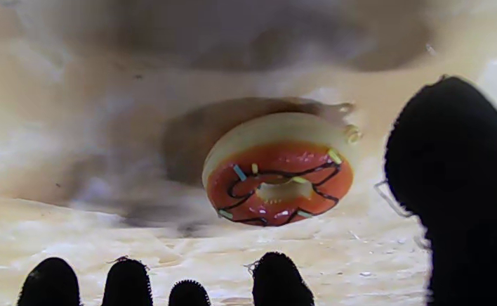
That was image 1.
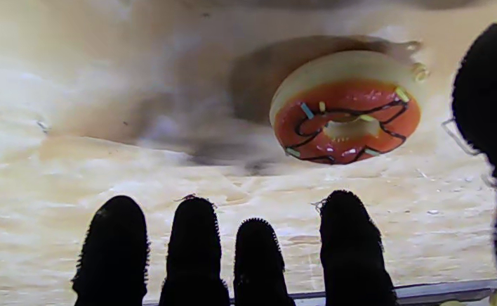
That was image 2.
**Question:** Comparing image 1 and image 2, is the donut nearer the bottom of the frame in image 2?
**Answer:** no

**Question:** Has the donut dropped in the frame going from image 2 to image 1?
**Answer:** yes

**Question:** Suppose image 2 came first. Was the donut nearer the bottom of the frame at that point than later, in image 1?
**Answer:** no

